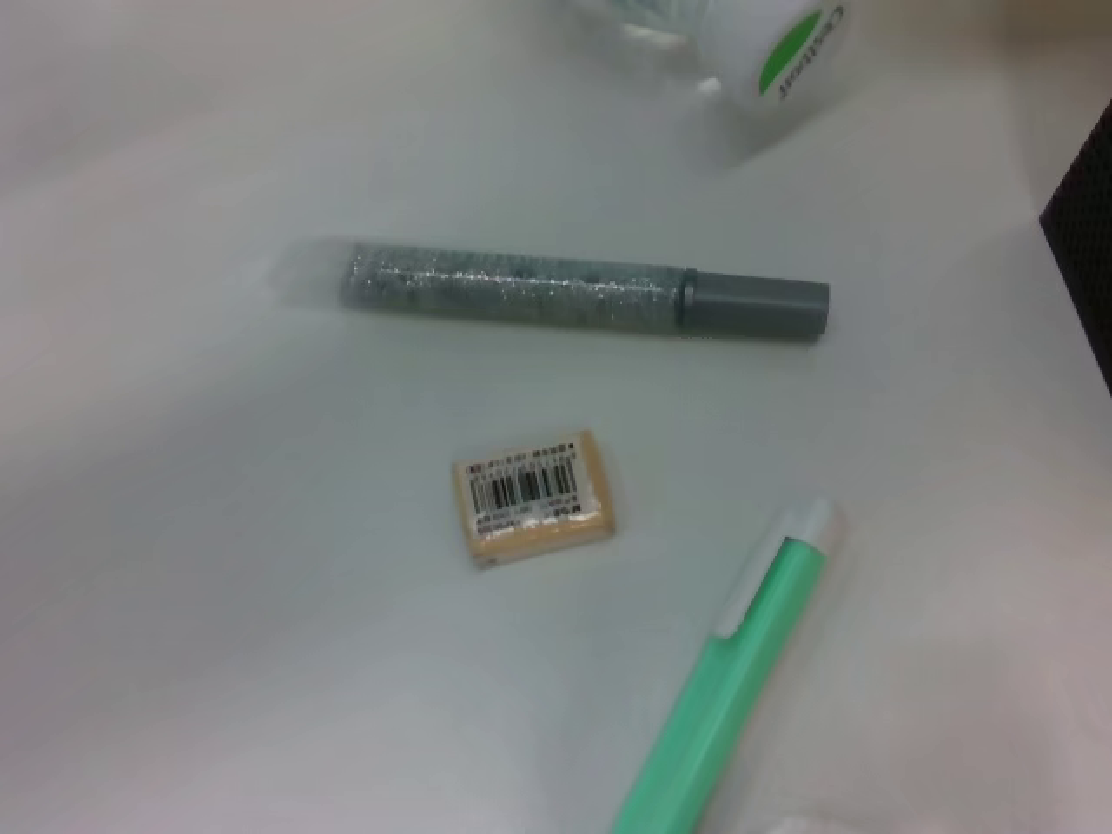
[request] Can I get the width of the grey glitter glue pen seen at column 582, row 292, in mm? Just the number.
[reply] 16
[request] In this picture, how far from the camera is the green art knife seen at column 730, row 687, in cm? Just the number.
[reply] 20.3
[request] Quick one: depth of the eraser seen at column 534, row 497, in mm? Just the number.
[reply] 220
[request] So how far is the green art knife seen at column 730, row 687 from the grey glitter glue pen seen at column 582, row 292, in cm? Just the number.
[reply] 9.2
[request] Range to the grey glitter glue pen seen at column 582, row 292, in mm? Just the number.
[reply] 238
